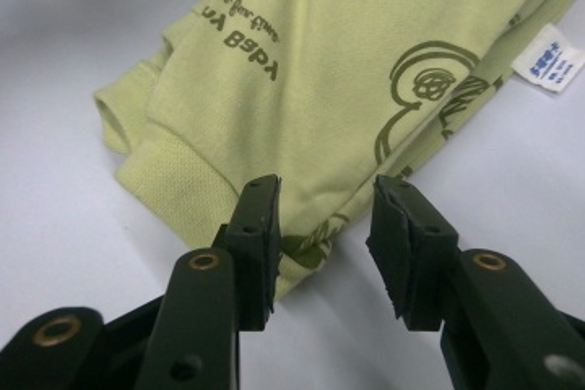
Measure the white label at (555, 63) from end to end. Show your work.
Actual size ≈ 2.0 cm
Edge pixels: (530, 44), (573, 77)
Apparent size = √((573 − 530)² + (77 − 44)²) = 54 px
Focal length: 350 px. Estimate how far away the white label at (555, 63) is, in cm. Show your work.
Depth = focal length × actual size / apparent size = 350 × 2.0 / 54 = 13.0 cm
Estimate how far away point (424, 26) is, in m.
0.120
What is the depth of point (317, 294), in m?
0.122
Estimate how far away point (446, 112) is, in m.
0.133
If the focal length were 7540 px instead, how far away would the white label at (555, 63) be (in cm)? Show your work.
Depth = focal length × actual size / apparent size = 7540 × 2.0 / 54 = 279.3 cm
